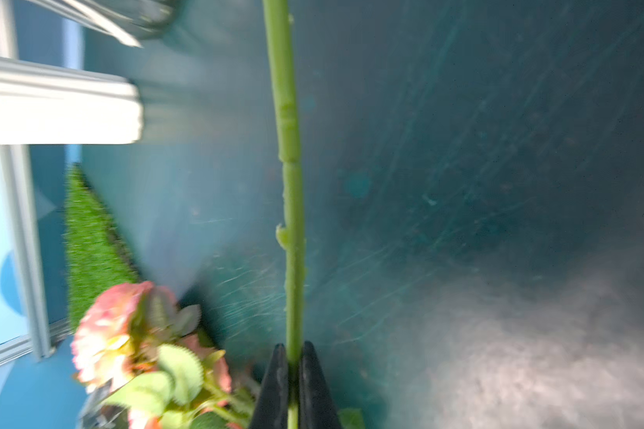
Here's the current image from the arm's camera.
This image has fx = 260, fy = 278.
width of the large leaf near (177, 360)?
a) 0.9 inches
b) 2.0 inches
a
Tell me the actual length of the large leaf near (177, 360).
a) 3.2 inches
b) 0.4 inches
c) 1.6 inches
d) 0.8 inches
c
